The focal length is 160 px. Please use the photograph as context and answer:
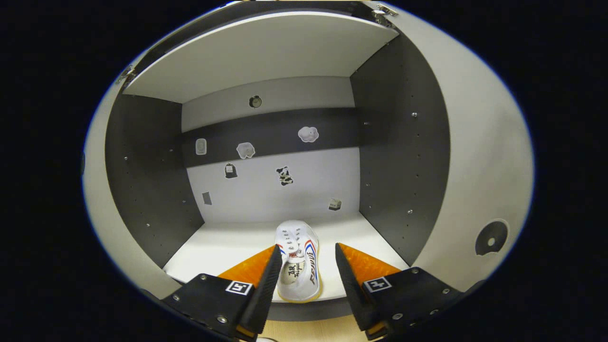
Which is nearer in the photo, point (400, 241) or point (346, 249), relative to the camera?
point (346, 249)

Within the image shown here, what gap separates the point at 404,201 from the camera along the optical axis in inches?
8.42

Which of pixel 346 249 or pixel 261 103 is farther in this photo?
pixel 261 103

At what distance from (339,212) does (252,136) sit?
1.119 feet

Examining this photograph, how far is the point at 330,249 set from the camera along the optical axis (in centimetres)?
30.7

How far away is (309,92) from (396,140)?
249 mm

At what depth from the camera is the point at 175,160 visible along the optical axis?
298 millimetres

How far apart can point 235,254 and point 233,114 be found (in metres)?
0.395

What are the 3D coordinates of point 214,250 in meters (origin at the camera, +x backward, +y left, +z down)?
(-0.300, 0.238, 0.225)

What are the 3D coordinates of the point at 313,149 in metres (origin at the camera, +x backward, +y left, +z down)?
(-0.373, -0.022, -0.071)

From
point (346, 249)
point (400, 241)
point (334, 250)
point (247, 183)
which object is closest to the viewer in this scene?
point (346, 249)

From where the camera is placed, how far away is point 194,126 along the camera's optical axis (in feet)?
1.046

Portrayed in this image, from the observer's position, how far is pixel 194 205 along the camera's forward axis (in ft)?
1.214

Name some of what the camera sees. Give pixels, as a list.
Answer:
- white shoe (298, 266)

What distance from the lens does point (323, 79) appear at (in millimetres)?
318

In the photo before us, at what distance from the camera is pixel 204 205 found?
1.268 feet

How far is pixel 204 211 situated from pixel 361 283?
484mm

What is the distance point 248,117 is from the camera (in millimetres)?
334
